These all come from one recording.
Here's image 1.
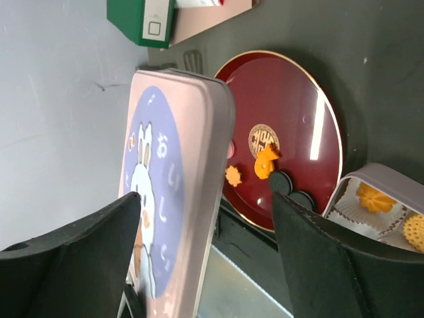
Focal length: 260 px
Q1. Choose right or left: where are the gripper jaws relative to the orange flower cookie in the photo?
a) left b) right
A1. a

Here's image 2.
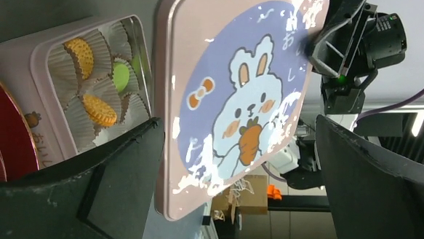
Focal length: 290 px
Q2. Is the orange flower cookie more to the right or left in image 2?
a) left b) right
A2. a

